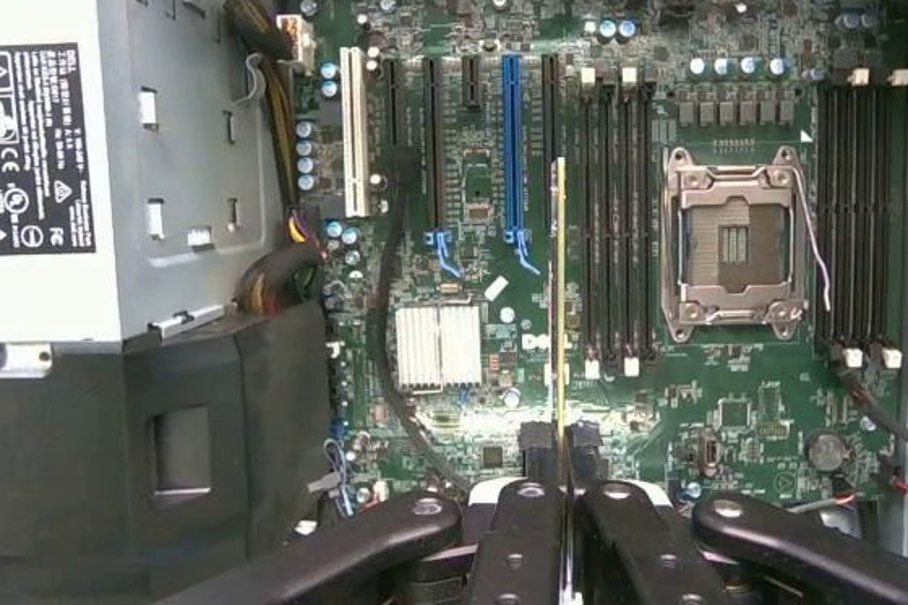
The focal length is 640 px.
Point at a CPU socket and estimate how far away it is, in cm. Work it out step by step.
Pixel: (733, 253)
Edge pixels: (733, 166), (733, 325)
Size in pixels = 325 - 166 = 159 px
Real size ≈ 8.4 cm
Distance from the camera = focal length · real size / size in pixels = 640 · 8.4 / 159 = 33.8 cm
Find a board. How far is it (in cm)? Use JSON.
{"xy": [754, 391], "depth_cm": 34.6}
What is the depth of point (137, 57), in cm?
21.4
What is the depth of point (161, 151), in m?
0.23
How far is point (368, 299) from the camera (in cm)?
34.6
